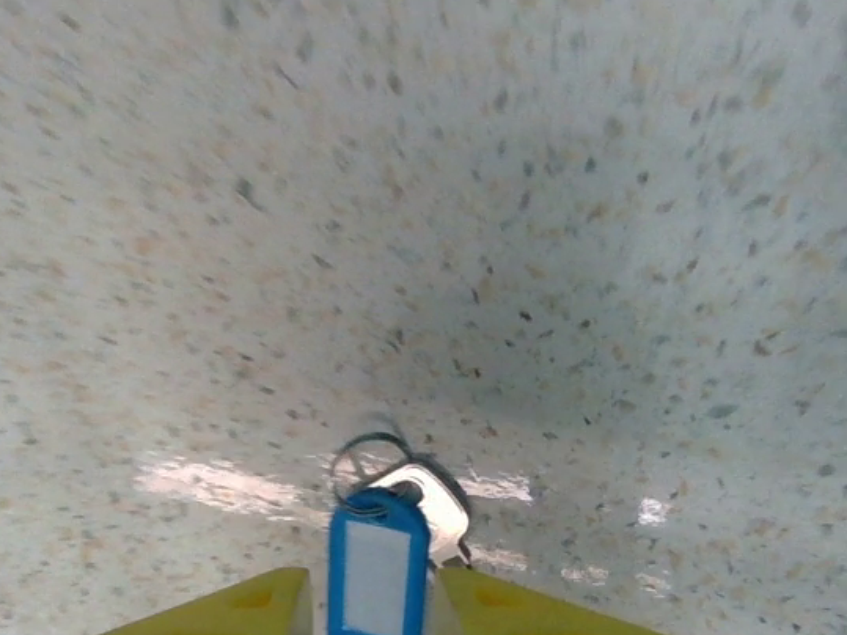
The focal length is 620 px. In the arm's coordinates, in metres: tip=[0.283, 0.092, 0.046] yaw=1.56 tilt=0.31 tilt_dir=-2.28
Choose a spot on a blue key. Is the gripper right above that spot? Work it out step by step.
Blue key: at (377, 560)
Going straight down, the gripper lands at: (413, 490)
Offset right in the picture ≈ -0.008 m
Offset up in the picture ≈ -0.017 m
Picture right, in the arm's axes = (cos(yaw), sin(yaw)) = (cos(1.56), sin(1.56)) = (0.011, 1.000)
Picture up, in the arm's axes = (-sin(yaw), cos(yaw)) = (-1.000, 0.011)
Move = offset right × picture right + offset up × picture up = -0.008 × (0.011, 1.000) + (-0.017) × (-1.000, 0.011) = (0.017, -0.008) m
Target = tip + move = (0.283, 0.092) + (0.017, -0.008) = (0.300, 0.084) m
Length of the move = √(0.017² + (-0.008)²) = 0.019 m
Lined up (within 0.02 m)? 0.019 < 0.02, so yes
